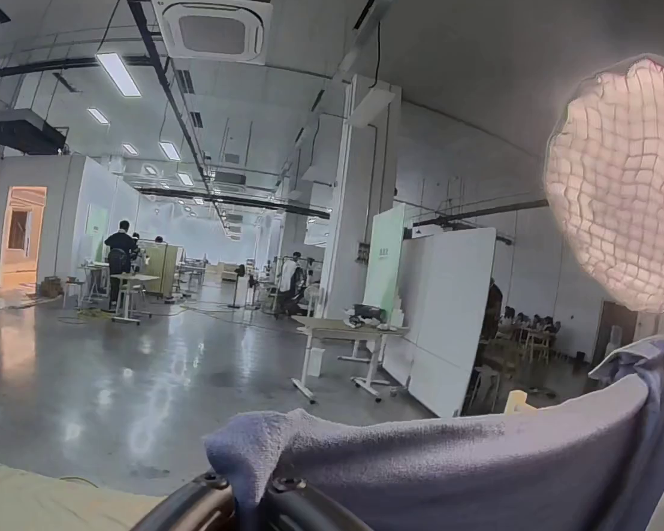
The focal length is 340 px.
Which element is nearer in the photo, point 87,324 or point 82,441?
point 82,441

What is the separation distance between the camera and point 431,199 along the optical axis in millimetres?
6820

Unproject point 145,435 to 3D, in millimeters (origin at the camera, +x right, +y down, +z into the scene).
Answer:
(-1206, 1117, 1814)

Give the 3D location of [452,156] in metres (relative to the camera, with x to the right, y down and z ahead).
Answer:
(2.621, -2.338, 6.910)

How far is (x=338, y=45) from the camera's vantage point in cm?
515.8

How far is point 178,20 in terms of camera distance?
2.357 metres

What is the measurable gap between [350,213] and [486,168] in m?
3.482

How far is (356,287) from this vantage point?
6060 mm

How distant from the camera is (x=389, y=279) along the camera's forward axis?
416.8 centimetres

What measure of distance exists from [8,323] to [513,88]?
347.13 inches

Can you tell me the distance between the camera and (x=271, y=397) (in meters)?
2.956

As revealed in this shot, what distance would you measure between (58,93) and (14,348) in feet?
17.607

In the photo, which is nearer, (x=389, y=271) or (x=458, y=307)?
(x=458, y=307)

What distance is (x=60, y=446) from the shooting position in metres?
1.351

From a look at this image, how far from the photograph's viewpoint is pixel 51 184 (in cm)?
508.5

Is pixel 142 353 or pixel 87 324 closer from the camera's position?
pixel 142 353

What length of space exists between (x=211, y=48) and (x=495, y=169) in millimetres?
6373

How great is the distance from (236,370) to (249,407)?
91.3cm

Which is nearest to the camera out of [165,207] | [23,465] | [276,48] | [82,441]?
[23,465]

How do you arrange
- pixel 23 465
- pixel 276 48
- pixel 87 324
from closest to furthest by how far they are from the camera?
pixel 23 465 → pixel 87 324 → pixel 276 48

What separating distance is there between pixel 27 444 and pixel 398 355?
3903 mm

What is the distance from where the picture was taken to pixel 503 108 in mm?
5836

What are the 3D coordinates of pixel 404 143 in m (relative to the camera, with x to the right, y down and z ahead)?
(1.537, -2.488, 6.700)
